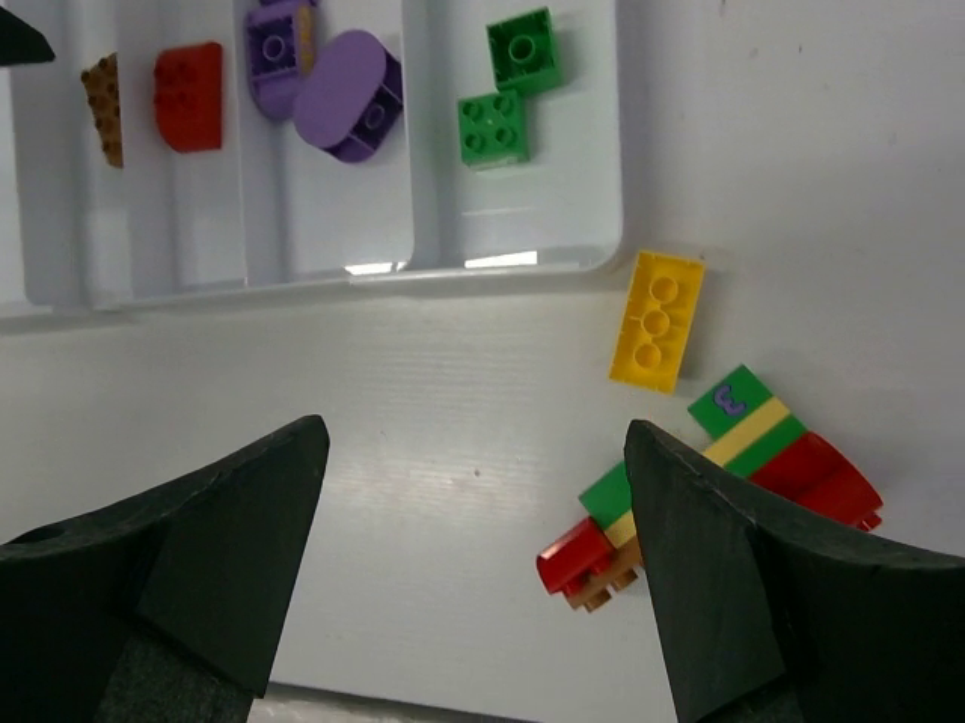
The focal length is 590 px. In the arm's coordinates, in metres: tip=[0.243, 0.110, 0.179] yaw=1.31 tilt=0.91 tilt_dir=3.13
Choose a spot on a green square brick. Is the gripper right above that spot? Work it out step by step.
Green square brick: at (493, 139)
Going straight down, the gripper lands at: (587, 393)
Gap right in the image ≈ -0.041 m
Gap up in the image ≈ 0.128 m
Image right, in the arm's axes = (cos(yaw), sin(yaw)) = (cos(1.31), sin(1.31)) = (0.258, 0.966)
Image up, in the arm's axes = (-sin(yaw), cos(yaw)) = (-0.966, 0.258)
Move = gap right · image right + gap up · image up = -0.041 · (0.258, 0.966) + 0.128 · (-0.966, 0.258) = (-0.134, -0.007) m
Goal = tip + move = (0.243, 0.110) + (-0.134, -0.007) = (0.109, 0.103) m
Length of the move = √((-0.134)² + (-0.007)²) = 0.134 m
Lined up (within 0.02 m)? 0.134 ≥ 0.02, so no
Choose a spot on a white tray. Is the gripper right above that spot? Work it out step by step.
White tray: at (263, 211)
Going straight down, the gripper lands at: (587, 393)
Gap right in the image ≈ -0.181 m
Gap up in the image ≈ 0.104 m
Image right, in the arm's axes = (cos(yaw), sin(yaw)) = (cos(1.31), sin(1.31)) = (0.258, 0.966)
Image up, in the arm's axes = (-sin(yaw), cos(yaw)) = (-0.966, 0.258)
Move = gap right · image right + gap up · image up = -0.181 · (0.258, 0.966) + 0.104 · (-0.966, 0.258) = (-0.147, -0.148) m
Goal = tip + move = (0.243, 0.110) + (-0.147, -0.148) = (0.096, -0.038) m
Length of the move = √((-0.147)² + (-0.148)²) = 0.209 m
Lined up (within 0.02 m)? 0.209 ≥ 0.02, so no
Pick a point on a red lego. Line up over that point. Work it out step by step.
Red lego: at (186, 71)
Going straight down, the gripper lands at: (587, 393)
Gap right in the image ≈ -0.228 m
Gap up in the image ≈ 0.188 m
Image right, in the arm's axes = (cos(yaw), sin(yaw)) = (cos(1.31), sin(1.31)) = (0.258, 0.966)
Image up, in the arm's axes = (-sin(yaw), cos(yaw)) = (-0.966, 0.258)
Move = gap right · image right + gap up · image up = -0.228 · (0.258, 0.966) + 0.188 · (-0.966, 0.258) = (-0.240, -0.172) m
Goal = tip + move = (0.243, 0.110) + (-0.240, -0.172) = (0.003, -0.062) m
Length of the move = √((-0.240)² + (-0.172)²) = 0.295 m
Already lined up (within 0.02 m)? 0.295 ≥ 0.02, so no
